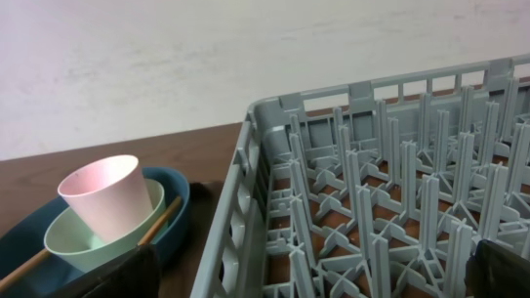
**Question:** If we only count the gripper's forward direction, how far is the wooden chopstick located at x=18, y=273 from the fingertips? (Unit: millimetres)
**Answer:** About 141 millimetres along the axis.

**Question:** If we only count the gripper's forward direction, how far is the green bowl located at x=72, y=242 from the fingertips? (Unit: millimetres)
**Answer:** About 195 millimetres along the axis.

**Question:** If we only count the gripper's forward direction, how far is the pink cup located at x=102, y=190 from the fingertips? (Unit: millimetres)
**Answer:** About 188 millimetres along the axis.

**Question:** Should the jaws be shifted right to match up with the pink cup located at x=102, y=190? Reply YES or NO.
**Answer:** NO

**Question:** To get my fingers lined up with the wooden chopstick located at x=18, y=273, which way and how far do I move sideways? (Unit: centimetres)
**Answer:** Best guess: 26.5 centimetres to the left.

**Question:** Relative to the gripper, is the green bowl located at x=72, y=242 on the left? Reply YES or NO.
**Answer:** YES

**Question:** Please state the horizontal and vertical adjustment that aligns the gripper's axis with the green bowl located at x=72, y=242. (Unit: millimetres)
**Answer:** The gripper should go 258 millimetres to the left and 157 millimetres down.

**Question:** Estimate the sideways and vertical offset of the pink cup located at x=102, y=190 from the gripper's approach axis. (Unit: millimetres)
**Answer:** To center the pink cup located at x=102, y=190 on the tool axis, the gripper moves 200 millimetres to the left and 86 millimetres down.

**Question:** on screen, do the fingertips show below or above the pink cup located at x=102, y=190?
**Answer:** In the picture, the fingertips are below the pink cup located at x=102, y=190.

